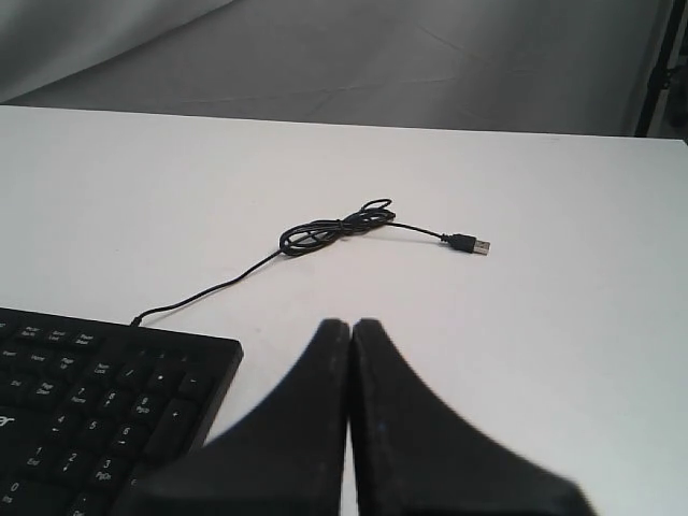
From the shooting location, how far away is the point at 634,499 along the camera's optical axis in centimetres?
27.1

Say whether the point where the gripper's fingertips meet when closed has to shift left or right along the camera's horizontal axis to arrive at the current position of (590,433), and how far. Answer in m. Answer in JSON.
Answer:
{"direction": "right", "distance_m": 0.139}

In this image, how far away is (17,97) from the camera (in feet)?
3.798

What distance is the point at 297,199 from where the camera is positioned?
531 mm

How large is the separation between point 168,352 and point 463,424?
0.947ft

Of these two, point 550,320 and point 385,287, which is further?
point 385,287

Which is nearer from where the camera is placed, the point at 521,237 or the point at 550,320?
the point at 550,320

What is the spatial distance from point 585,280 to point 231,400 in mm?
281

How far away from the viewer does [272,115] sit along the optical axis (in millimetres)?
1124

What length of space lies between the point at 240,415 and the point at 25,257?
26.3 centimetres

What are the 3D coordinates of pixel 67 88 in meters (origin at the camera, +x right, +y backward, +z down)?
(-0.589, -1.143, -0.314)

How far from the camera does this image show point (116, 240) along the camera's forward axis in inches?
18.68

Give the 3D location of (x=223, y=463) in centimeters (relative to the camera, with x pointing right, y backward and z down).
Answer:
(-1.3, -6.0, 2.6)

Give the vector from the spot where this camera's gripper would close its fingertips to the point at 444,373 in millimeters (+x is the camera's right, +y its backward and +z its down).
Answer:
(64, -222, 55)

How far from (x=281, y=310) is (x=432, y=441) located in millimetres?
334

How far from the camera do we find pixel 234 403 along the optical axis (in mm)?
325

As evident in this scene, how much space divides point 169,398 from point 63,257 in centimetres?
21.9

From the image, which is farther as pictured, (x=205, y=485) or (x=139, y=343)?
(x=139, y=343)

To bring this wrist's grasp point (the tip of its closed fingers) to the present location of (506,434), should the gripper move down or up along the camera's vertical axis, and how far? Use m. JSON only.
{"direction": "down", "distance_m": 0.080}

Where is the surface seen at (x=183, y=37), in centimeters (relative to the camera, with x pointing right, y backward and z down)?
(-31.4, -104.8, -39.0)

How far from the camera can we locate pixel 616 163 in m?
0.583

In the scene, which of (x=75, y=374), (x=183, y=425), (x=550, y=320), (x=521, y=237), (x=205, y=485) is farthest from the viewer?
(x=521, y=237)

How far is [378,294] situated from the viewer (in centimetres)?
40.9

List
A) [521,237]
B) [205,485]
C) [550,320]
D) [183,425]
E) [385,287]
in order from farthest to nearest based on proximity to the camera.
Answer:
1. [521,237]
2. [385,287]
3. [550,320]
4. [183,425]
5. [205,485]

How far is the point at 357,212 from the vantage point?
0.510 meters

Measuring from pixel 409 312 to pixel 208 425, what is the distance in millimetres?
162

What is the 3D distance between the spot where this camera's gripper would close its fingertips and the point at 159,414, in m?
0.208
